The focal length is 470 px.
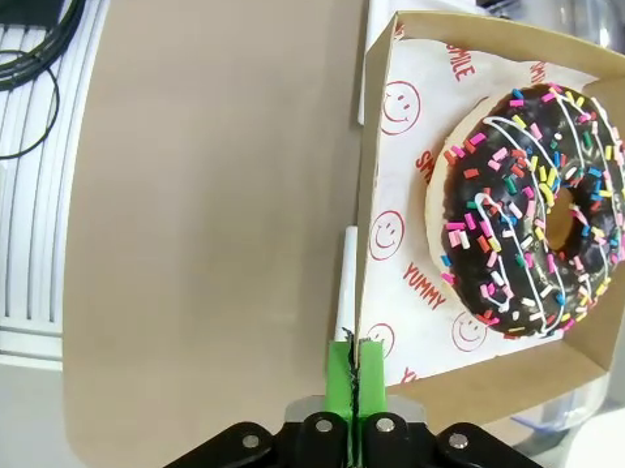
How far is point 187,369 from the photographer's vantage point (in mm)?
417

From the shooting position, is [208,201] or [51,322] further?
[51,322]

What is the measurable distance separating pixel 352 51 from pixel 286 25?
7.4 centimetres

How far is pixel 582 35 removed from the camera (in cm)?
36.2

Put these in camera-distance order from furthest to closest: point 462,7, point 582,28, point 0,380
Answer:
point 0,380 > point 462,7 > point 582,28

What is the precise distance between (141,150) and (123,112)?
0.127ft

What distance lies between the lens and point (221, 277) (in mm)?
425

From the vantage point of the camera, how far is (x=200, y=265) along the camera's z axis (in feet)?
1.37

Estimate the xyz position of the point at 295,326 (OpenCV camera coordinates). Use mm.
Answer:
(-17, 89, 451)

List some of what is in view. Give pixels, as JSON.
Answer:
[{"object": "sprinkled donut", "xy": [535, 213]}, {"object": "cardboard box", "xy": [503, 391]}]

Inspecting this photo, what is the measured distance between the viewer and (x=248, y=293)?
43.4 centimetres

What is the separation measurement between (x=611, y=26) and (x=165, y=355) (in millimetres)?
535

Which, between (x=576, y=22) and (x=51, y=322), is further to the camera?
(x=51, y=322)

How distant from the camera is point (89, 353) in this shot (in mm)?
386

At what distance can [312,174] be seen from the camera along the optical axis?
0.45 meters

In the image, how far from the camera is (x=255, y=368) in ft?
1.44

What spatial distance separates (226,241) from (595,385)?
0.37 meters

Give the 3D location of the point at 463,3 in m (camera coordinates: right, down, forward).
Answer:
(0.167, -0.262, 0.470)
